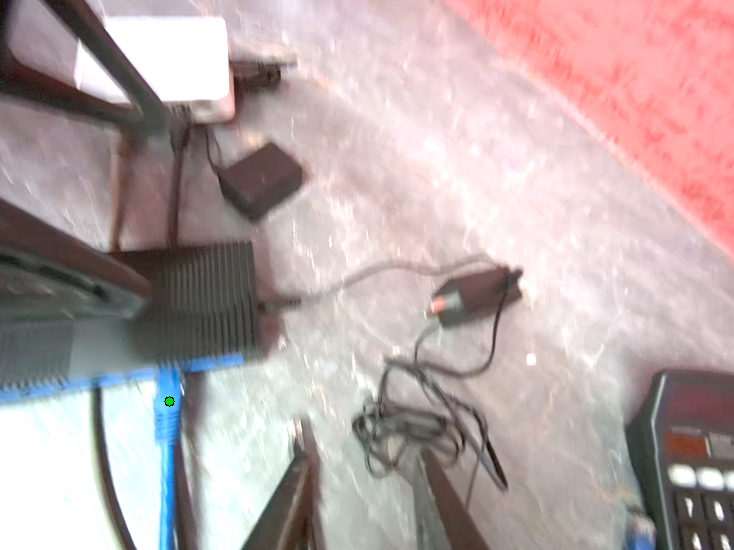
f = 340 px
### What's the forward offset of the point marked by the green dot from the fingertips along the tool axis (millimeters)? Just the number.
68

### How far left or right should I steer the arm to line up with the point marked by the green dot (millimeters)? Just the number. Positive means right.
-94

